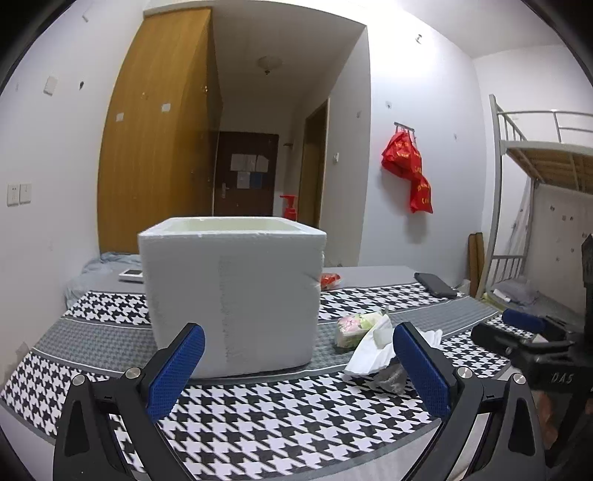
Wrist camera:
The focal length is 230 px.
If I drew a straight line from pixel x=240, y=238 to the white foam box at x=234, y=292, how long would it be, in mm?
roughly 51 mm

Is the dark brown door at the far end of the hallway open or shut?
Shut.

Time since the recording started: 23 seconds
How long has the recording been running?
The recording has been running for 23 seconds.

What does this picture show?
A robot gripper with blue pads faces a white foam box on a table with a black-and-white patterned cloth, in a room with a bunk bed and red bags hanging on the wall.

